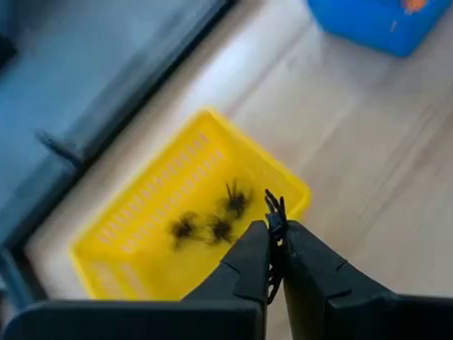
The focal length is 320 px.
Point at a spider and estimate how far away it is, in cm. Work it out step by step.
Position in the image: (185, 227)
Edges: (172, 233), (197, 226)
Size in pixels = sqrt((197 - 172)^2 + (233 - 226)^2) = 26 px
Real size: about 2.3 cm
Depth = focal length * real size / size in pixels = 320 * 2.3 / 26 = 28.3 cm
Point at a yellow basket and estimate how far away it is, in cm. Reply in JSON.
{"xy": [138, 264], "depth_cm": 27.6}
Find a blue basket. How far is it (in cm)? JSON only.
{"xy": [373, 21], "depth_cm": 23.6}
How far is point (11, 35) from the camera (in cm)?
187.7
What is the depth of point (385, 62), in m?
0.269
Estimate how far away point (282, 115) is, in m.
0.286
